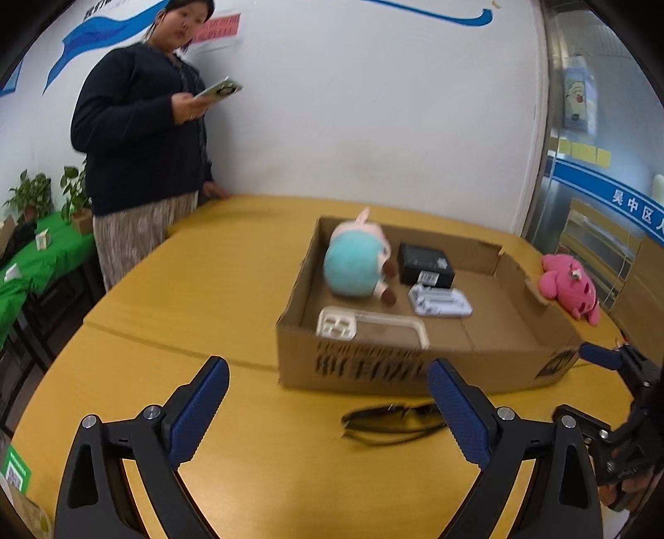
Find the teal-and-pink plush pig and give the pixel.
[357, 261]
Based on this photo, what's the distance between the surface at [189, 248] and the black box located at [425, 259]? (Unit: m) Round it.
Approx. 0.51 metres.
